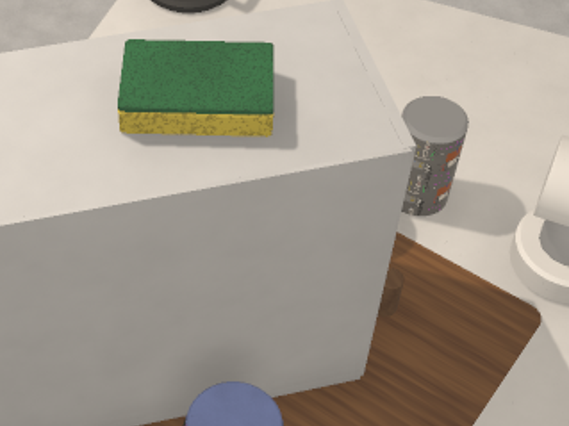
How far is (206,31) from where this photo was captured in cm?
83.1

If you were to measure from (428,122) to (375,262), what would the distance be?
0.25 m

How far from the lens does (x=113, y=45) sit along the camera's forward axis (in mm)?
815

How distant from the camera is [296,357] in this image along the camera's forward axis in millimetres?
942

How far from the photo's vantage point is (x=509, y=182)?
117.7 cm

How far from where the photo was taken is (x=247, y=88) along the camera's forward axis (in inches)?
29.55

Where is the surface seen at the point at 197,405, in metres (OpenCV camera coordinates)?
(-0.073, 0.160, 0.868)

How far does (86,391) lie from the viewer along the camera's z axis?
34.98 inches

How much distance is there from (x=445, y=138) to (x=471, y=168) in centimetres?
15.2

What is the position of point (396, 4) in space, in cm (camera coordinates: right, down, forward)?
(14.3, -26.7, 136.1)

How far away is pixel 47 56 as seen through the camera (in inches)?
31.61

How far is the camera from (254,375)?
0.95 m

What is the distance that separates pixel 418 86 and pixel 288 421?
478 mm

